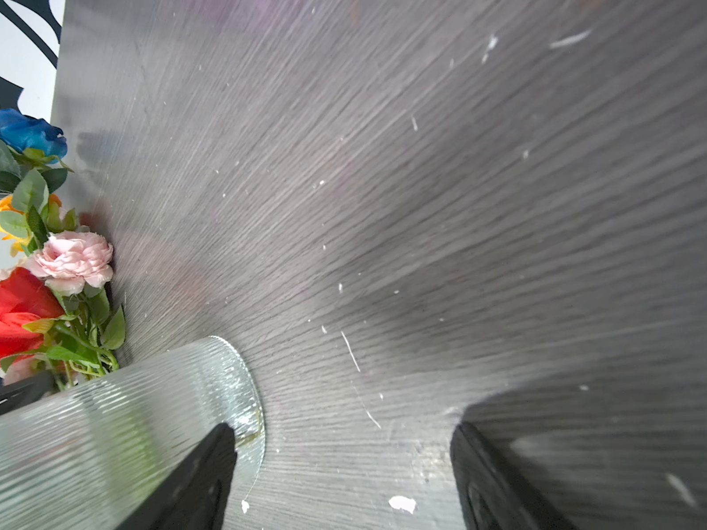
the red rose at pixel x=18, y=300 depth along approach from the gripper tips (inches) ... 6.6
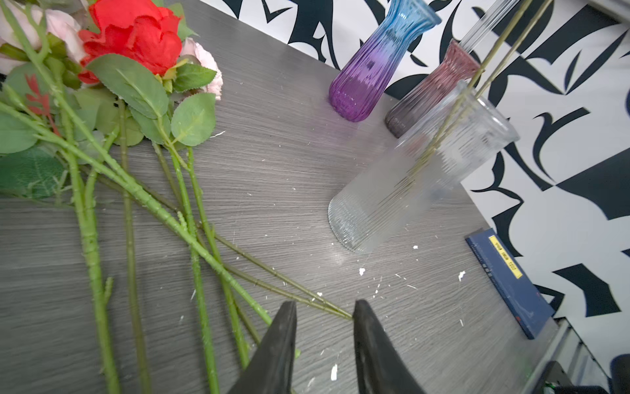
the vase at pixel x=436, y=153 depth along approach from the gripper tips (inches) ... 5.3
